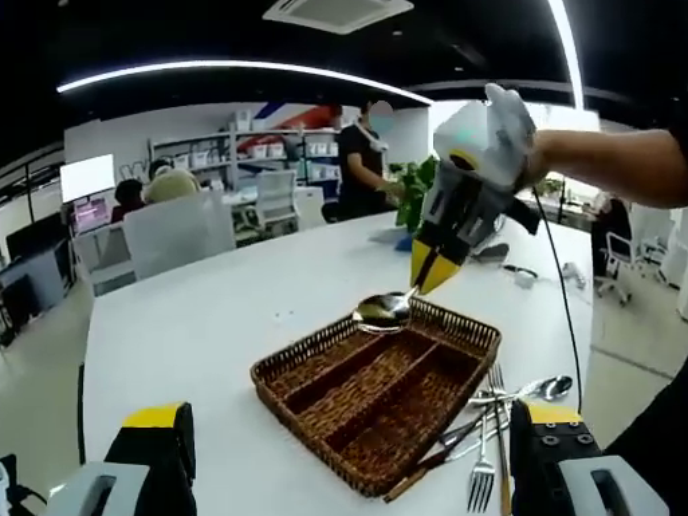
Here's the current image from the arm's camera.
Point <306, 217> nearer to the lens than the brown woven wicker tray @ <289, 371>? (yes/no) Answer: no
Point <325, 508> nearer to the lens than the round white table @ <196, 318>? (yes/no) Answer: yes
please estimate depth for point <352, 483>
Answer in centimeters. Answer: 23.6
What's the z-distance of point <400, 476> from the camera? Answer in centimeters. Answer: 23.7
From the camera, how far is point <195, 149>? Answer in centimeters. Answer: 500.9
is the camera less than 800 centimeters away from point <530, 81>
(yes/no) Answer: yes
